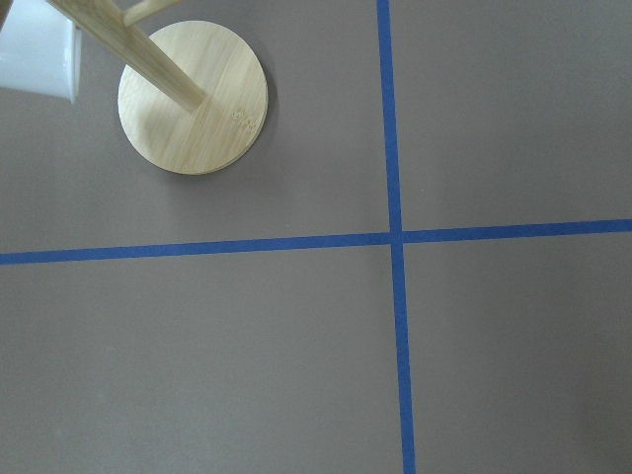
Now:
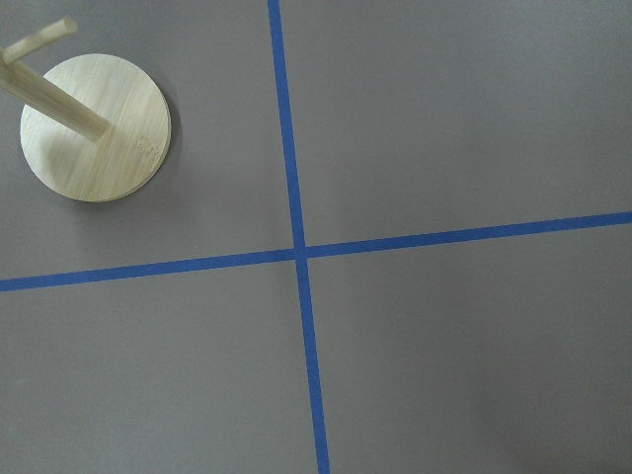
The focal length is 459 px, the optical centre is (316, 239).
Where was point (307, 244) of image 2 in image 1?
[404, 228]
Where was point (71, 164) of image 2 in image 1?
[167, 135]
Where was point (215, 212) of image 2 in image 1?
[309, 190]
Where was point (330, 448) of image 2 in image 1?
[416, 443]
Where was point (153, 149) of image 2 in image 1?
[250, 122]
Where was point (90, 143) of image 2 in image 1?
[186, 113]
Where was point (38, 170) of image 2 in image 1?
[134, 139]
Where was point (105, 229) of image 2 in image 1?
[197, 203]
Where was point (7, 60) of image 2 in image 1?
[127, 23]
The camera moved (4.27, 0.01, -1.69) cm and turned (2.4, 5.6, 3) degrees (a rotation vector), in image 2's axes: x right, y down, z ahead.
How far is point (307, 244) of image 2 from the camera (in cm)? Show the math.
In image 1: (404, 228)
Lens distortion: small
Without the rotation = (404, 228) rotated by (-2.4, -5.6, -3) degrees = (358, 244)
Parallax in x = 358 - 307 = 51 px
Pixels from centre = 358 - 316 = 42 px
Depth = (focal length * move right - pixels from centre * move ahead) / parallax = (459 * 4.27 - 42 * (-1.69)) / 51 = (1959.93 - (-70.98)) / 51 = 2030.91 / 51 = 39.8 cm
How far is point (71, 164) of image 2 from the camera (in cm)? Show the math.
In image 1: (167, 135)
Lens distortion: small
Without the rotation = (167, 135) rotated by (-2.4, -5.6, -3) degrees = (112, 161)
Parallax in x = 112 - 71 = 41 px
Pixels from centre = 112 - 316 = -204 px
Depth = (focal length * move right - pixels from centre * move ahead) / parallax = (459 * 4.27 - (-204) * (-1.69)) / 41 = (1959.93 - 344.76) / 41 = 1615.17 / 41 = 39.4 cm
